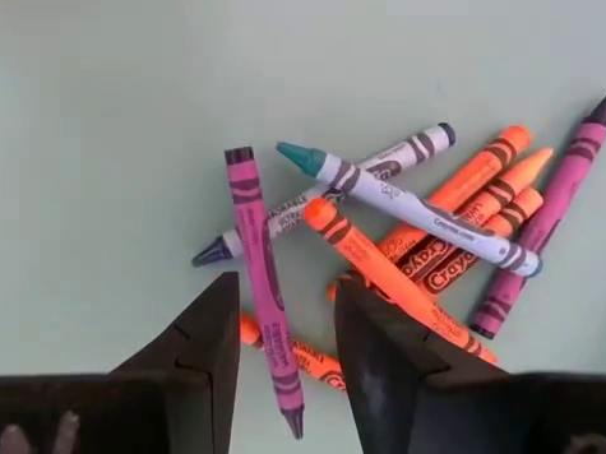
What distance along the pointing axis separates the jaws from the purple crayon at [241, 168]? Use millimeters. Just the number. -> 21
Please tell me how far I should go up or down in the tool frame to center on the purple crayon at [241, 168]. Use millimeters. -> 30 up
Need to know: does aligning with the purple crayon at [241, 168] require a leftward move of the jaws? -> yes
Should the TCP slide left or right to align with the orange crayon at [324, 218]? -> right
